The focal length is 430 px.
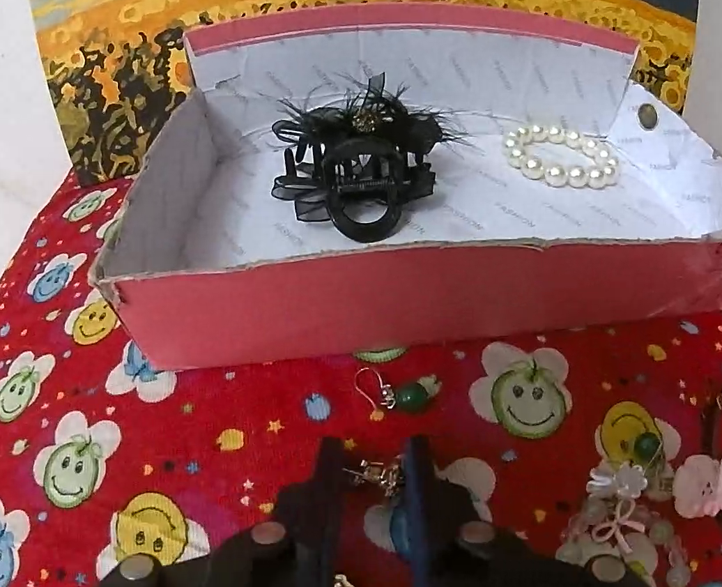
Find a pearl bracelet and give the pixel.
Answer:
[562, 155]

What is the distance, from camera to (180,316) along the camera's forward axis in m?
0.123

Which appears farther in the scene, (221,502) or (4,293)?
(4,293)

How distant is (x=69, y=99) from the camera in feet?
0.735

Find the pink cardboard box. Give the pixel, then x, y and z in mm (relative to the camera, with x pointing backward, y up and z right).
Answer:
(378,314), at (-129, -6, 5)

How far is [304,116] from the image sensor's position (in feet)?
0.640

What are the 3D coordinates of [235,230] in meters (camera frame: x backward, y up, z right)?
(-0.198, 0.031, -0.059)

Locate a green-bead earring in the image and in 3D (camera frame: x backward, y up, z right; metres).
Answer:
(401,390), at (-0.136, -0.031, 0.013)

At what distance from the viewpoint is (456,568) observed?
6.6 centimetres

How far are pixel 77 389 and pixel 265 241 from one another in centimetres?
10.5

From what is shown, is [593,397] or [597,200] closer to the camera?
[593,397]

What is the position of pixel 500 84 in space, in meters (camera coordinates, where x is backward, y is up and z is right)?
(-0.234, 0.132, 0.084)

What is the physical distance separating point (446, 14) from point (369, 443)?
8.64 inches

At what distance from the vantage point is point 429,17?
0.654 feet

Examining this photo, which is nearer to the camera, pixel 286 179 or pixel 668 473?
pixel 668 473

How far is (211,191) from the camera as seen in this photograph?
226mm

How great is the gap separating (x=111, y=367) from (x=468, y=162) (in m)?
0.206

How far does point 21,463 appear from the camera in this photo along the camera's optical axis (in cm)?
11.7

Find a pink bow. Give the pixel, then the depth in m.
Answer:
(621, 516), 0.097 m

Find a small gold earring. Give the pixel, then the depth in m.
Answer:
(381, 474), 0.116 m

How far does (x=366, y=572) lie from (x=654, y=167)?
275 mm

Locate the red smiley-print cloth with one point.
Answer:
[253, 474]

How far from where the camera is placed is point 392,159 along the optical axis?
173mm
